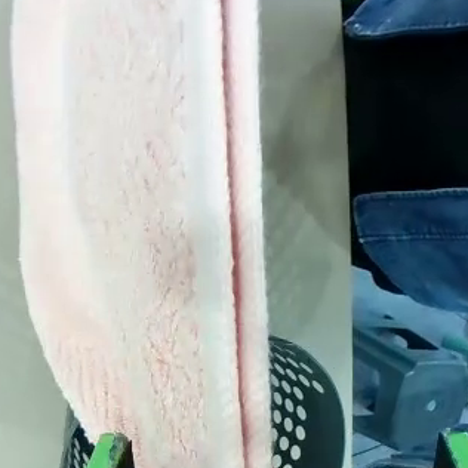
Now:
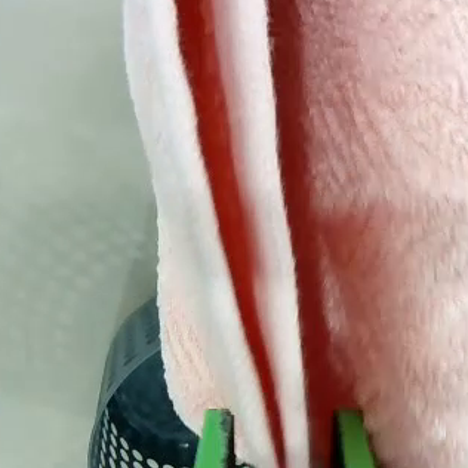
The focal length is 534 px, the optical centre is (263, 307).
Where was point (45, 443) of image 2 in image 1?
[8, 464]
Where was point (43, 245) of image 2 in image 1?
[5, 268]
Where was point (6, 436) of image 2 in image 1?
out of view
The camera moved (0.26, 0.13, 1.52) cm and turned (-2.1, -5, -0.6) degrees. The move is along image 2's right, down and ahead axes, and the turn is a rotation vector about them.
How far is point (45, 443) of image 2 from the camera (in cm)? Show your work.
Match in image 1: (8, 464)
Lens distortion: too large to triangulate
Depth ≈ 54.2 cm
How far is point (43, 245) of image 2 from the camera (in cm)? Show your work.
Match in image 1: (5, 268)
Lens distortion: too large to triangulate
Depth ≈ 48.9 cm
